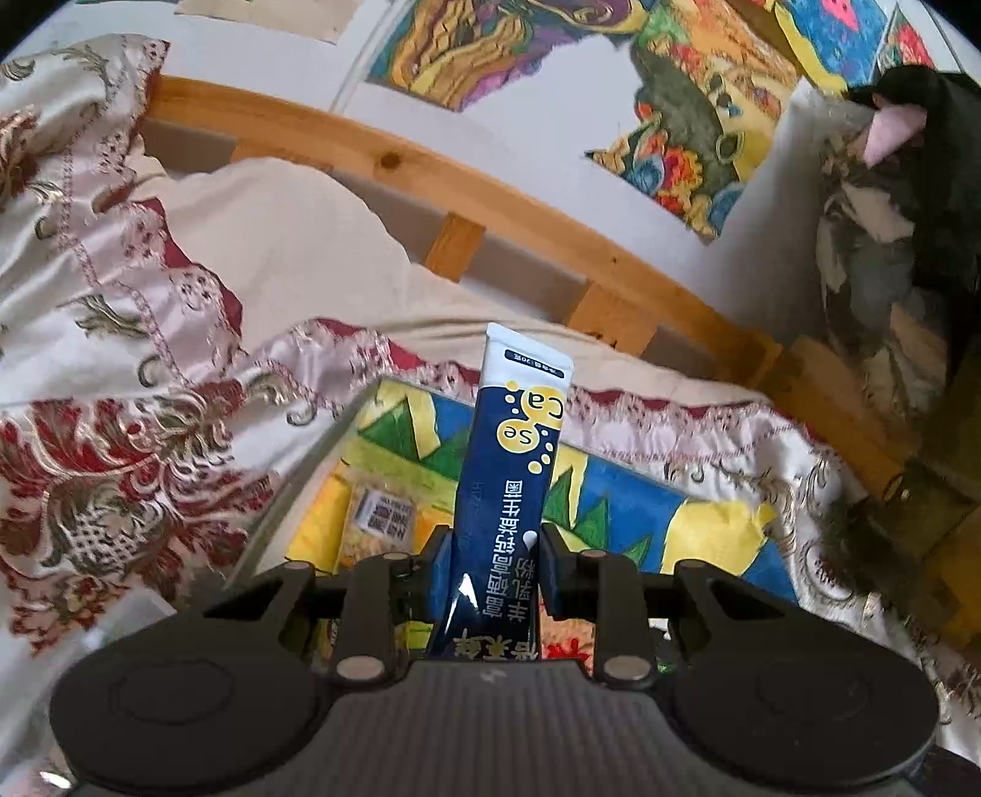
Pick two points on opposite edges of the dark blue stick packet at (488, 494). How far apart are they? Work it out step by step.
Physical span ≈ 2.6 cm
Edges: (457, 489), (543, 504)
Apparent span = √((543 - 457)² + (504 - 489)²) = 87 px
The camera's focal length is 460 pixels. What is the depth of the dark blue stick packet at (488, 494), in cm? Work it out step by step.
Depth = focal length · physical span / apparent span = 460 · 2.6 / 87 = 13.7 cm
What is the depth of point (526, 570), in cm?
13.2
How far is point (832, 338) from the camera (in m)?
0.557
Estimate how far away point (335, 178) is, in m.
0.414
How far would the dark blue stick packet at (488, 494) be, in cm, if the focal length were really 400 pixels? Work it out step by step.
Depth = focal length · physical span / apparent span = 400 · 2.6 / 87 = 12.0 cm
